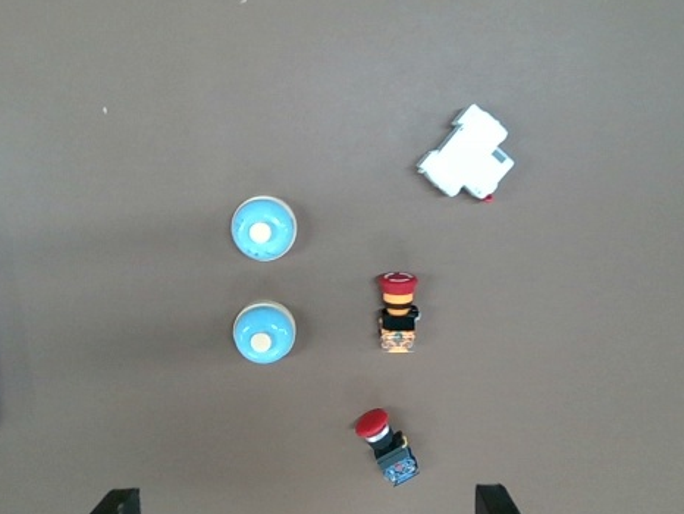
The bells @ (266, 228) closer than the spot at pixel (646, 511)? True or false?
true
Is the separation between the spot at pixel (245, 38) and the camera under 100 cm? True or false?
true
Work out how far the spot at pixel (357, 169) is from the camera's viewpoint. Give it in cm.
56.2 cm
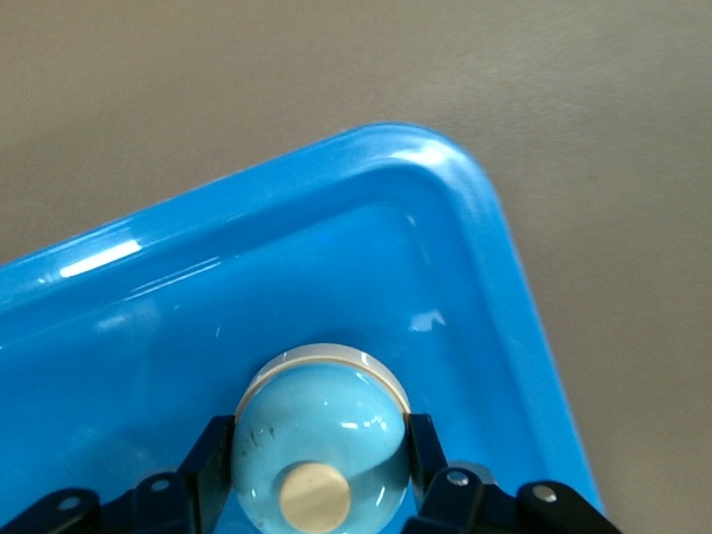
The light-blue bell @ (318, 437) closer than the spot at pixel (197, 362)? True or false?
true
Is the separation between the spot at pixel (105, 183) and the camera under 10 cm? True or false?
false
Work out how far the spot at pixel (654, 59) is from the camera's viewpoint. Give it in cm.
17.4 cm
